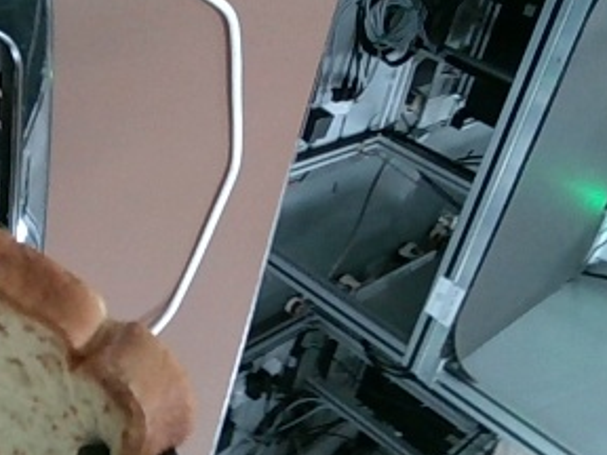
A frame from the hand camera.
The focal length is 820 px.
Range to the point at (228, 70)? Round it.

About 0.6 meters.

Check which of the point at (414, 60) and the point at (515, 293) is farther from the camera.

The point at (414, 60).

what is distance of the point at (283, 43) to the camera
Round it.

About 0.6 meters.

Give me the range from the camera to the point at (557, 97). Round it.

About 1.2 meters.

Between the point at (138, 45) and the point at (431, 102), what's closest to the camera?

The point at (138, 45).

How far is the point at (138, 45) located from the point at (515, 293)? Round it.

About 1.2 meters.

how far the point at (414, 60) from the point at (228, 70)
Round it.

About 1.7 meters.

